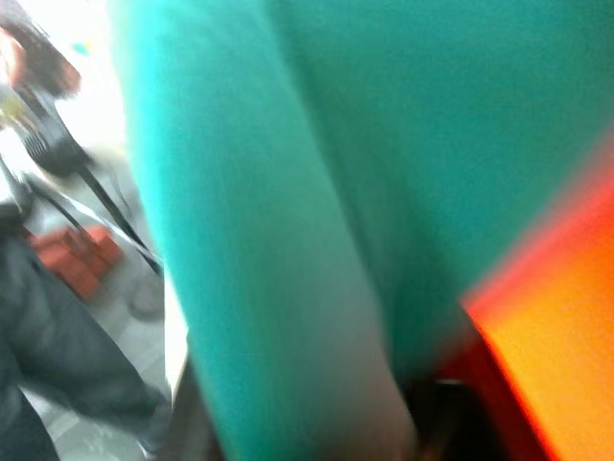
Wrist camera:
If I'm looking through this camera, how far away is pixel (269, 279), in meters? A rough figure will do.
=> 0.06
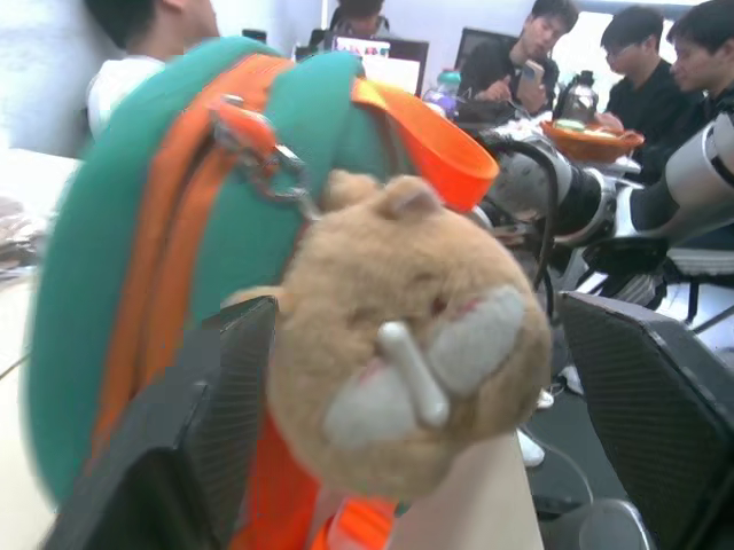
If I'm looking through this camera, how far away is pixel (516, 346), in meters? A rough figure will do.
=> 0.10
